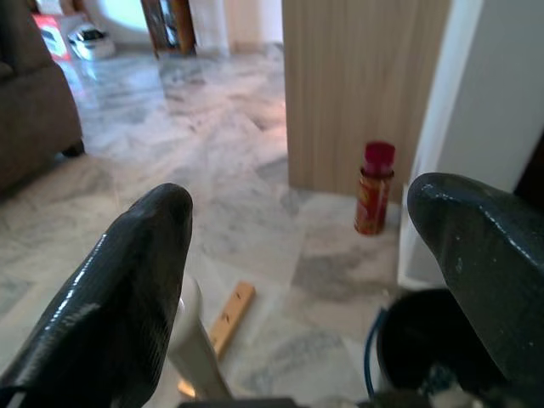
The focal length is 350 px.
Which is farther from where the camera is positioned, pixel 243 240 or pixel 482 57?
pixel 243 240

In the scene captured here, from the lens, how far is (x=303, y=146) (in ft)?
4.285

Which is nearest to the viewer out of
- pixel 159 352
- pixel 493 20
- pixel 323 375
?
pixel 159 352

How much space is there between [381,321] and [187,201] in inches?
25.17

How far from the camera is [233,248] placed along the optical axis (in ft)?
3.861

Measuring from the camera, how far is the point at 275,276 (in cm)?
106.9

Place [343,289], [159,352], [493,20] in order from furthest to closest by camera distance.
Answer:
[343,289]
[493,20]
[159,352]

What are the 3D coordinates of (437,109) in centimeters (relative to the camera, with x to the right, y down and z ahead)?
(41.6, -22.7, 86.2)

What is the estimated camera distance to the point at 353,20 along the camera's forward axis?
100.8cm

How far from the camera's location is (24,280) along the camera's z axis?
113.5 cm

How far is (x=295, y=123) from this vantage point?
126.5 cm

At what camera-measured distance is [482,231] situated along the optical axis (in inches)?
2.73

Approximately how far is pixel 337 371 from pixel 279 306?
0.235 m

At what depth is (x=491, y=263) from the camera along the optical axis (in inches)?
2.65

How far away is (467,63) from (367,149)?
1.564 ft

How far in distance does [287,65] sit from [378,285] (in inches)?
30.19

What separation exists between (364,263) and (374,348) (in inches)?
11.29

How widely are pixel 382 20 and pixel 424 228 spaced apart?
106.8cm

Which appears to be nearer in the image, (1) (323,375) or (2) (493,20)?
(2) (493,20)

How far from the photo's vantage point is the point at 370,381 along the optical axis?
2.104 feet

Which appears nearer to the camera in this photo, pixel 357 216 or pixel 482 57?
pixel 482 57

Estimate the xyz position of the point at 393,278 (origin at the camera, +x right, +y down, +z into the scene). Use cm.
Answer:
(35.9, 23.6, 101.1)

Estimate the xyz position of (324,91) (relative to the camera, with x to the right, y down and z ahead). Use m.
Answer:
(0.175, -0.365, 1.158)
